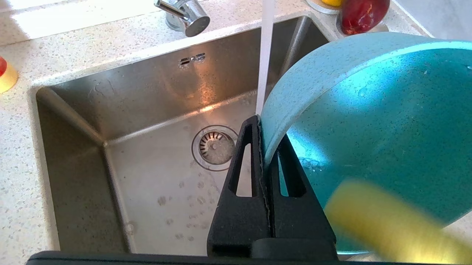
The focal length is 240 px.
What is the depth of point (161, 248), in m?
0.467
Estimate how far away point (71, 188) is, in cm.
35.6
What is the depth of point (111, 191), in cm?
49.8
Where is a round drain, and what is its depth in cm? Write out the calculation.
Position in the image: (215, 139)
Edges: (207, 169), (218, 125)
Apparent size = sqrt((218 - 207)**2 + (169 - 125)**2) = 45 px
Real size ~ 11.3 cm
Depth = focal length * real size / apparent size = 240 * 11.3 / 45 = 60.3 cm
